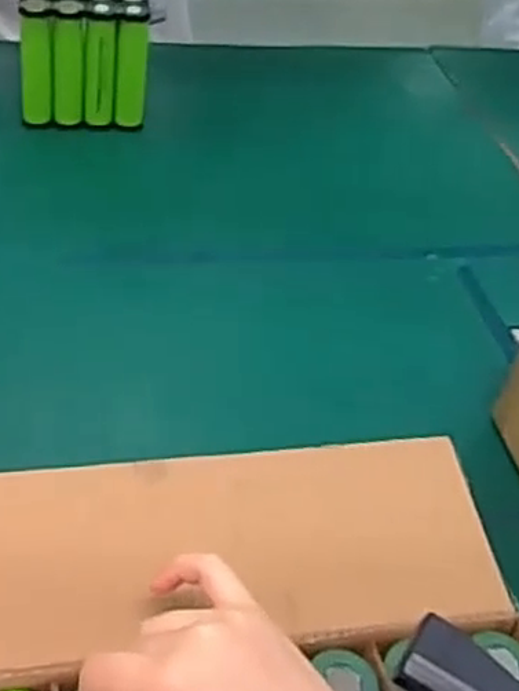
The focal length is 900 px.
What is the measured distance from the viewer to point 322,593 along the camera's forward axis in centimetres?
42.8

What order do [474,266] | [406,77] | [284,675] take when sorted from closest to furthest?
[284,675] → [474,266] → [406,77]

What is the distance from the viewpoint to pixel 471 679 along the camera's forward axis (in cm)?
36.5

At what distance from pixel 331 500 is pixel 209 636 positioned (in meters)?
0.137

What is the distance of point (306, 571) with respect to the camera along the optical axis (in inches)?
17.03

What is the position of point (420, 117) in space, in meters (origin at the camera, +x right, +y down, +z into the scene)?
(0.215, -0.307, 1.210)

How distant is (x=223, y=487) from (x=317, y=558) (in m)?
0.055

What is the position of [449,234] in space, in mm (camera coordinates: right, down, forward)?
(255, -152, 1233)

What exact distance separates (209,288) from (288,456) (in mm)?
391

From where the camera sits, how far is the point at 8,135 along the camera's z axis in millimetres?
962

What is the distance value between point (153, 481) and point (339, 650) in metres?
0.115

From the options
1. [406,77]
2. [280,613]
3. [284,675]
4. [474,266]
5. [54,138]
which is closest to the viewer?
[284,675]

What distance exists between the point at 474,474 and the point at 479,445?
24mm

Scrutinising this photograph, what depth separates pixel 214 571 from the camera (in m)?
0.376

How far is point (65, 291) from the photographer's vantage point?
0.797 metres

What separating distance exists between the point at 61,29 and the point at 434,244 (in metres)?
0.583

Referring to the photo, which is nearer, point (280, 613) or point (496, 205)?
point (280, 613)

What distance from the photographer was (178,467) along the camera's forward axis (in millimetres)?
447

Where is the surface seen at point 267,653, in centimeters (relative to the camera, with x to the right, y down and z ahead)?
(0.2, 11.3, 34.1)

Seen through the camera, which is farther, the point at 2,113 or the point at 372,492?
the point at 2,113

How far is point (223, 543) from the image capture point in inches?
16.86

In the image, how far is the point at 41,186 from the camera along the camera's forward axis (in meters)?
0.980

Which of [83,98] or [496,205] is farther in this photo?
[496,205]
